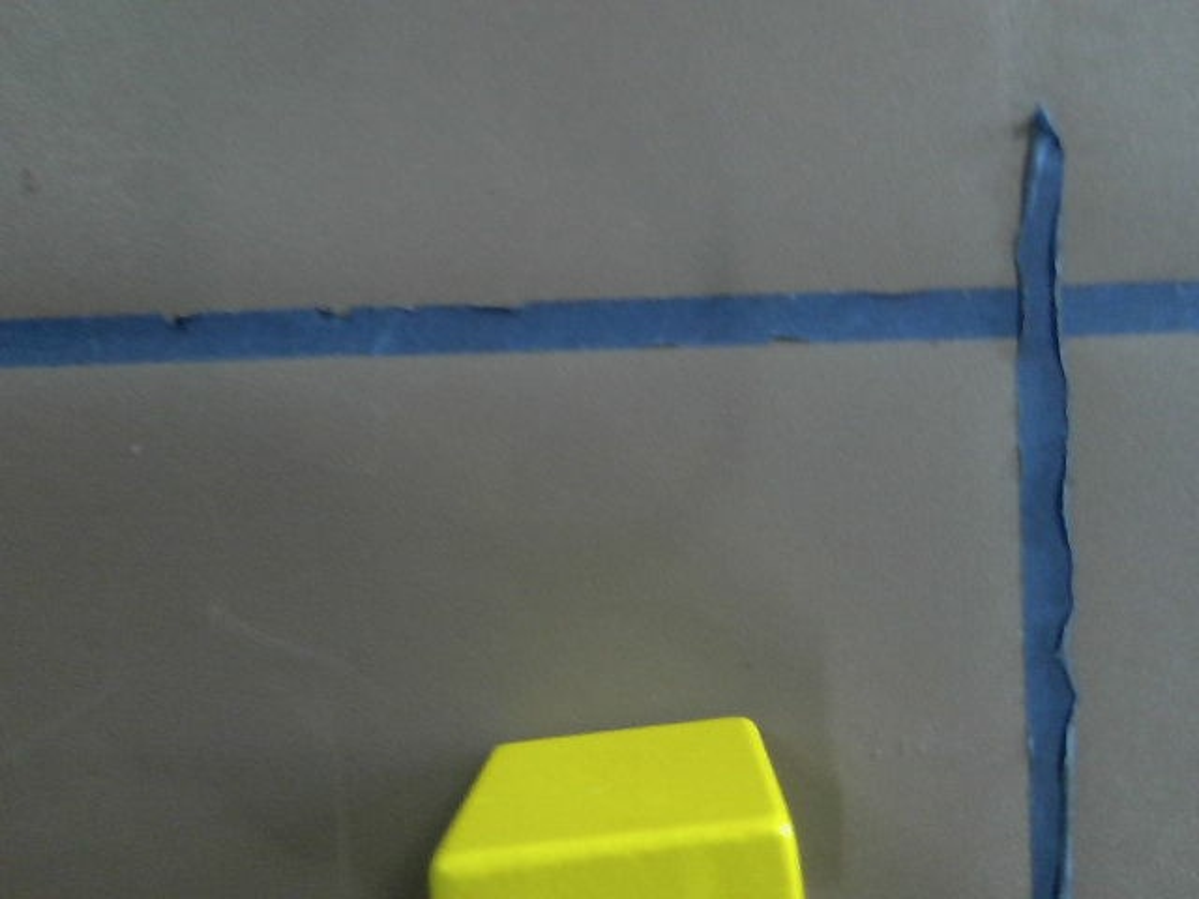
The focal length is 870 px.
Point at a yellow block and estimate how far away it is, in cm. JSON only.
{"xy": [667, 810], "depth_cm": 12.2}
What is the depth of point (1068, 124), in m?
0.162
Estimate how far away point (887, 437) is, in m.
0.163
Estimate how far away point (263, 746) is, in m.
0.166
